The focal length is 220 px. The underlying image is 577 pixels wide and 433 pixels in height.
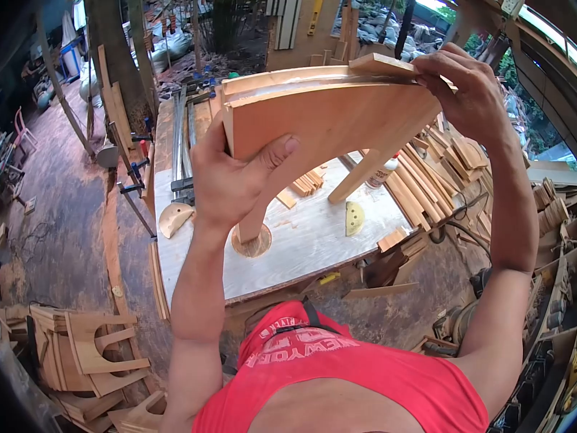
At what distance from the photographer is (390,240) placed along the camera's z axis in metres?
0.684

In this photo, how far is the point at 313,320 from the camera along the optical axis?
18.85 inches

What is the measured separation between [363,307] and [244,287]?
1135 mm

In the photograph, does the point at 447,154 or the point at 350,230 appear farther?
the point at 447,154

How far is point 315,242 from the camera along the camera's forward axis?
2.157ft

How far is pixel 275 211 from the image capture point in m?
0.677

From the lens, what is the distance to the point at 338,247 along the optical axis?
0.660 meters

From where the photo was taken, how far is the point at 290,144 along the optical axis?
0.199 meters

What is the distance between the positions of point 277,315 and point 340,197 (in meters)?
0.396

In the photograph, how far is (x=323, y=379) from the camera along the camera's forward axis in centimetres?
20.4

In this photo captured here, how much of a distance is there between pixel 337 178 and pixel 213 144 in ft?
2.101

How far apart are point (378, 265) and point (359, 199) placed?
59.9 cm

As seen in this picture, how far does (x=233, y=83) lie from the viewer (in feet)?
0.461

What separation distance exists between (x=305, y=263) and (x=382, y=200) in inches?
14.74

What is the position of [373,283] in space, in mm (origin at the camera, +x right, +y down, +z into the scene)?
(568, 453, 1369)

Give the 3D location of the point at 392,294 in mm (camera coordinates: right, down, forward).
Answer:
(752, 580, 1430)

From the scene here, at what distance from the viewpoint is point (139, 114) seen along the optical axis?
5.383 ft

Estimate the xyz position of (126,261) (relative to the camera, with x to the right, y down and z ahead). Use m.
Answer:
(-1.259, 0.349, 1.358)

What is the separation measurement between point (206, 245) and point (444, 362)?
0.295 m
